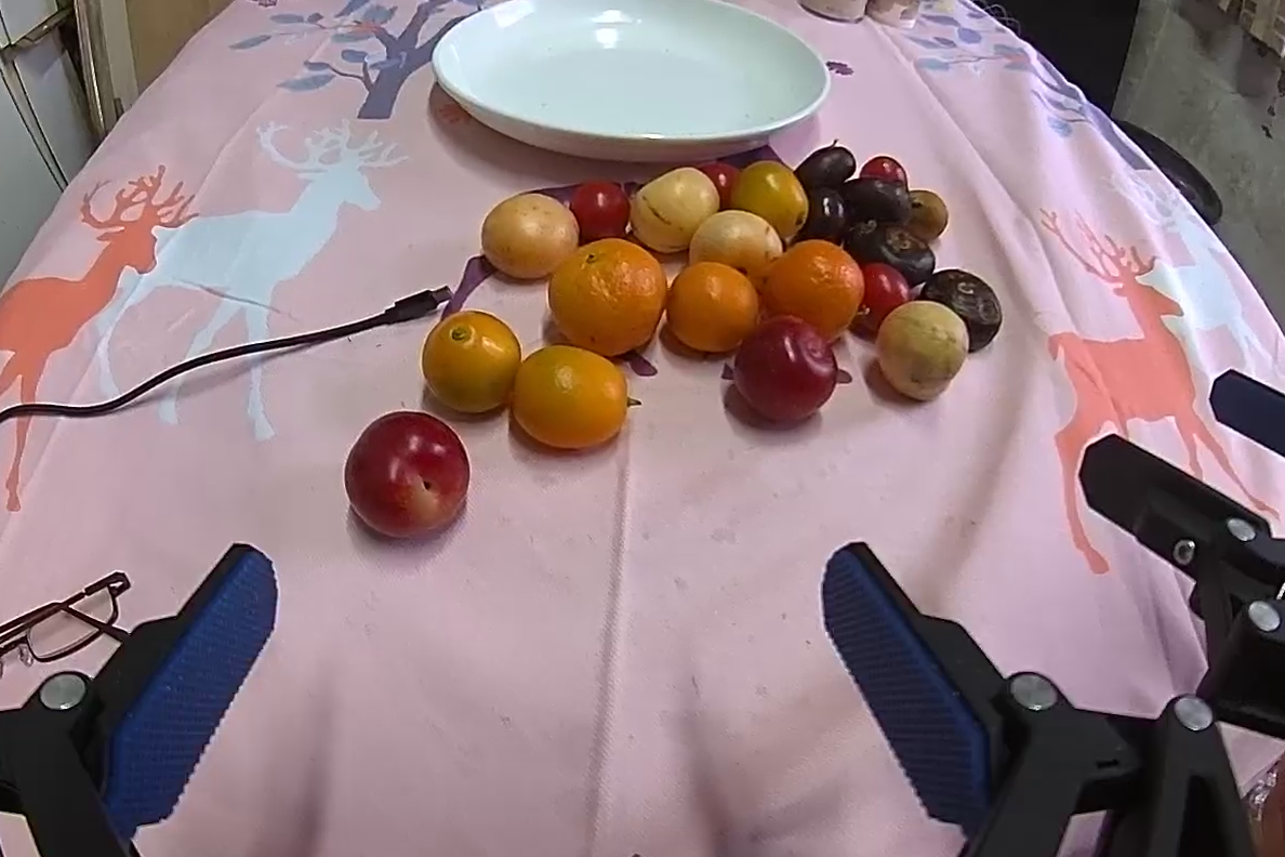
Operator: Where would the red fruit @ (409, 472) land, top or bottom, once the image is given a quarter-turn counterclockwise?
Robot: Bottom
Operator: If the small yellow fruit @ (674, 202) is dragged toward the red fruit @ (409, 472), which side of the small yellow fruit @ (674, 202) leads, right or left?
Robot: Left
Operator: Going from the top of the image toward the bottom, which do you get to later: the red fruit @ (409, 472) or the small yellow fruit @ (674, 202)?
Robot: The red fruit
